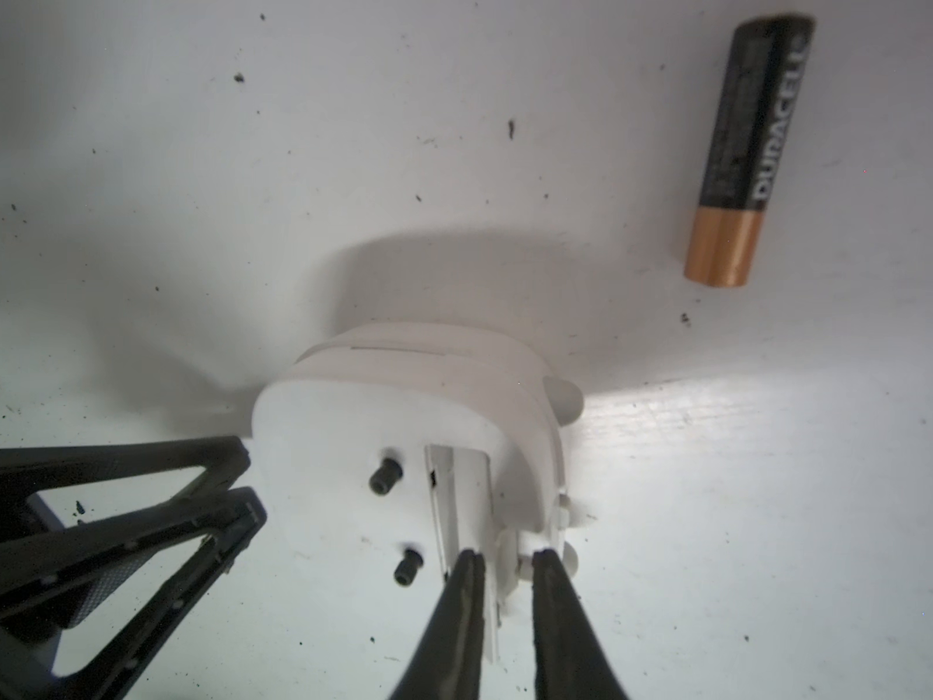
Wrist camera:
* **shift to point the gripper at the black-and-copper battery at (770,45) (mm; count left and up as positive):** -50, +102
* **the black-and-copper battery forward separation from fingertips along the tool axis (mm):** 28
